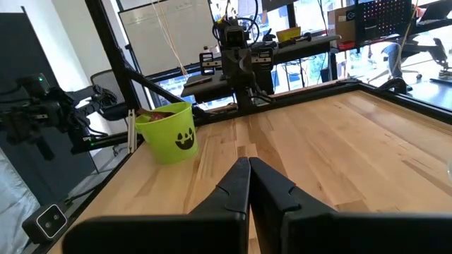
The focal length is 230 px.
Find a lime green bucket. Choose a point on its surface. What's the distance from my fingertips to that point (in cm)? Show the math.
Where the fingertips would meet: pixel (252, 166), depth: about 10.9 cm
Lime green bucket: pixel (168, 133), depth: about 52.2 cm
Forward = object depth - fingertip depth = 52.2 - 10.9 = 41.3 cm
Right of the fingertips: about -15.2 cm
Down from the fingertips: about -0.5 cm
Distance = sqrt(forward^2 + right^2 + down^2) = sqrt(41.3^2 + (-15.2)^2 + (-0.5)^2) = 44.0 cm
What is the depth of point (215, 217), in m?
0.035
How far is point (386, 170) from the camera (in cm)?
35.2
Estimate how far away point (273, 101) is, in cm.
77.1
